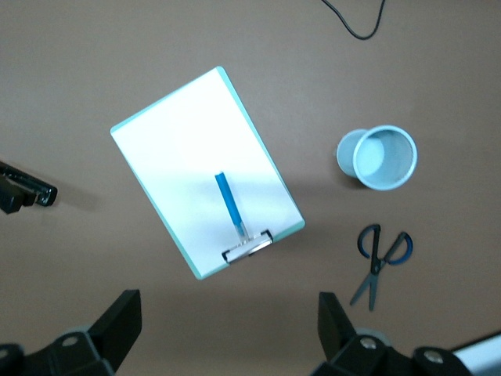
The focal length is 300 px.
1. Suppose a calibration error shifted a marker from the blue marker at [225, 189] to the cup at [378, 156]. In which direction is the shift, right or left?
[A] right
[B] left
[A]
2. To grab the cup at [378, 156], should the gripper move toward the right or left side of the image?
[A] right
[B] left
[A]
